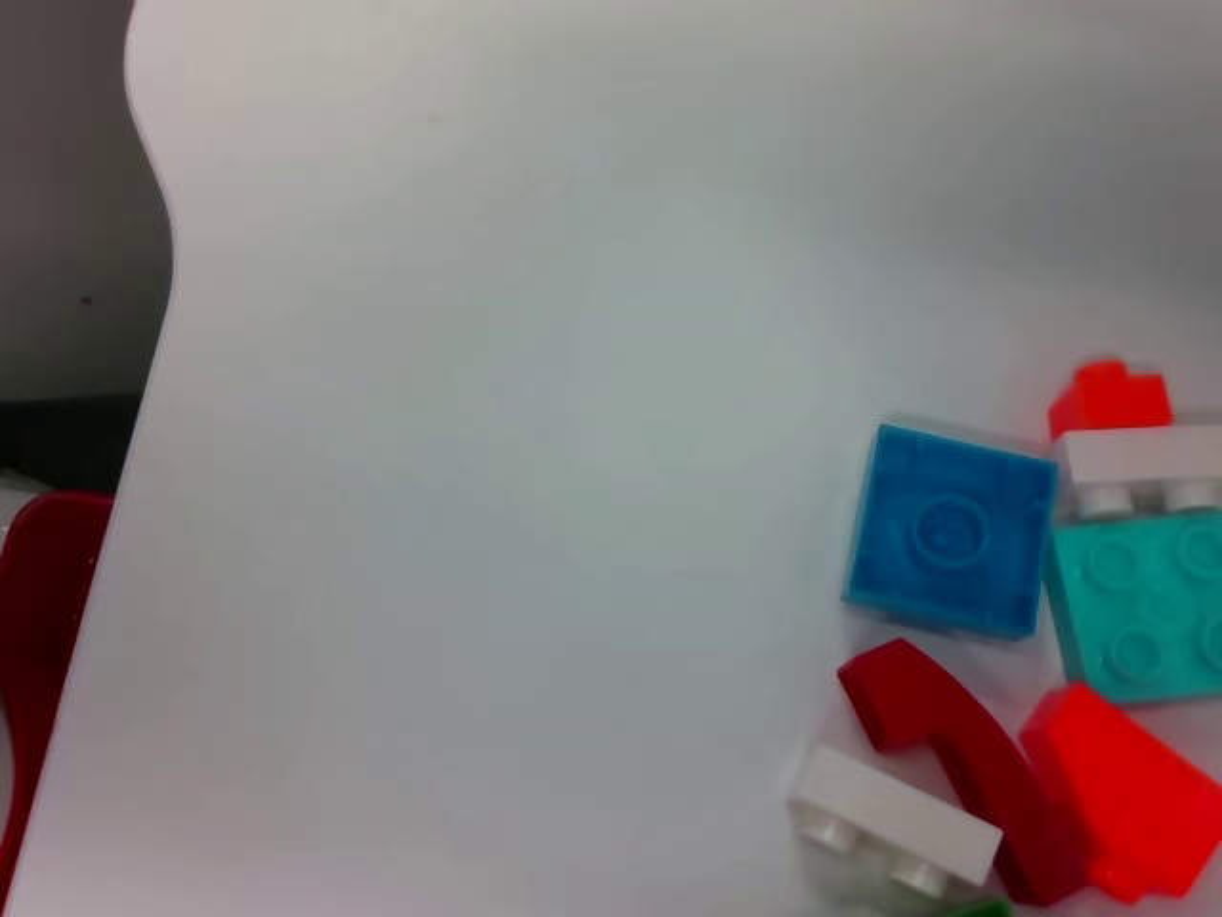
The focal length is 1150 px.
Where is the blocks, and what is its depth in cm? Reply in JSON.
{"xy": [953, 526], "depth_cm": 20.4}
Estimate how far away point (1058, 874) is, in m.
0.186
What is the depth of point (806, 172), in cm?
23.9
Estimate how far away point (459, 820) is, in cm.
20.0
